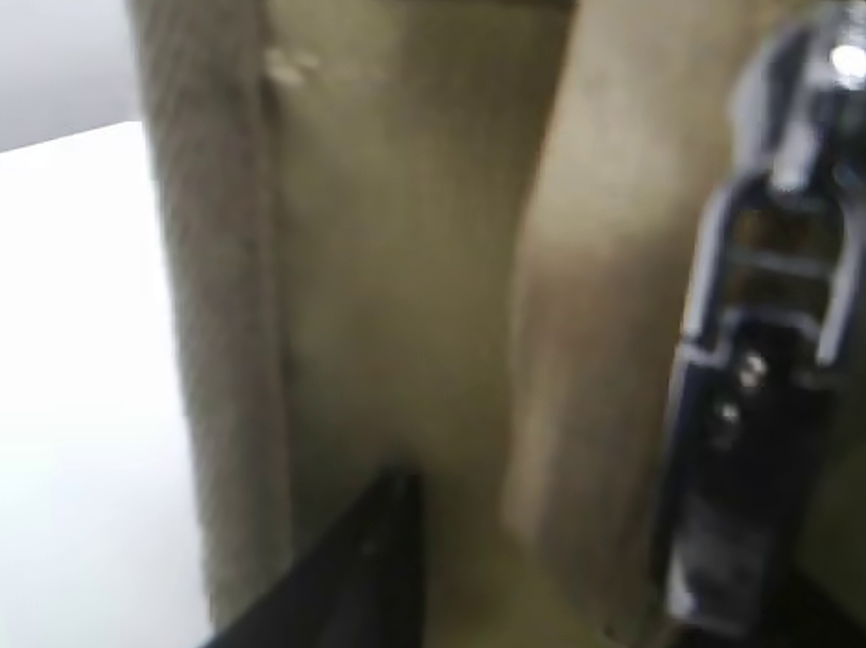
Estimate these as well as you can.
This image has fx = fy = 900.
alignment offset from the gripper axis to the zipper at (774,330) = right 0.7 in; up 1.8 in
